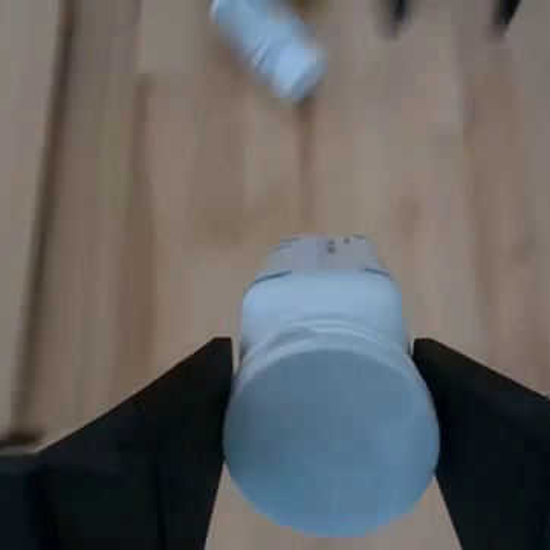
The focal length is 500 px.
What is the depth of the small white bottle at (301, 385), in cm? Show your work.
Real size ≈ 3.2 cm
Opposite edges: (234, 385), (425, 385)
Size in the image = 425 − 234 = 191 px
Distance from the camera = focal length × real size / size in the image = 500 × 3.2 / 191 = 8.4 cm
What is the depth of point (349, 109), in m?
0.413
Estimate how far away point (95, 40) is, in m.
0.418
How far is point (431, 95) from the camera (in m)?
0.420
